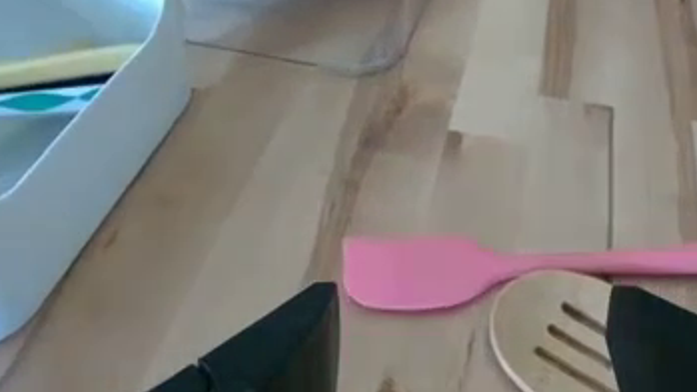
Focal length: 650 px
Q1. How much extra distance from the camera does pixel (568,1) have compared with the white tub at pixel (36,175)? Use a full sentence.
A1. The difference in camera distance, pixel (568,1) minus the white tub at pixel (36,175), is 173mm.

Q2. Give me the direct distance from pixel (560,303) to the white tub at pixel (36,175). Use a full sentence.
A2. Pixel (560,303) and the white tub at pixel (36,175) sit about 210mm from each other.

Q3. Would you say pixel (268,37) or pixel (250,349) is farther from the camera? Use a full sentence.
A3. Of the two, pixel (268,37) and pixel (250,349), the farther is pixel (268,37).

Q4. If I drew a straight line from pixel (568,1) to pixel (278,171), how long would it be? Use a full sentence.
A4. As the crow flies, pixel (568,1) to pixel (278,171) is 241mm.

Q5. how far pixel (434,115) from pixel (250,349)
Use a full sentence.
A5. Taking depth into account, pixel (434,115) and pixel (250,349) are 284mm apart.

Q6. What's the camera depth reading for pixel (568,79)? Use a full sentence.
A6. The distance from the camera to pixel (568,79) is 371mm.

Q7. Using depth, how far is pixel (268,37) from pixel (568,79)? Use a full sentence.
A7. Between pixel (268,37) and pixel (568,79), the distance is 183mm.

